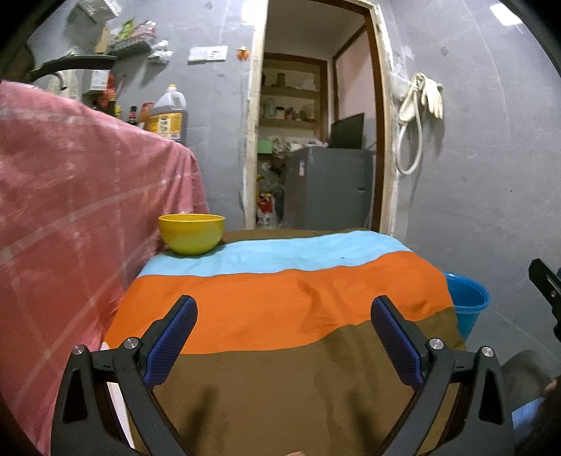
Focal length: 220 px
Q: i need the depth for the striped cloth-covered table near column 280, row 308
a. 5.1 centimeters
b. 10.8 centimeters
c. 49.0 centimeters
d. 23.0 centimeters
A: d.
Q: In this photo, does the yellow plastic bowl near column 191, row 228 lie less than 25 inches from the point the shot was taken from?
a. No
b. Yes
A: b.
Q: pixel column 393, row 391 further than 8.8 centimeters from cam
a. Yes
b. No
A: a.
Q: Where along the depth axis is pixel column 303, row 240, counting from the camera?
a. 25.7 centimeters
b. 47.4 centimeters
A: b.
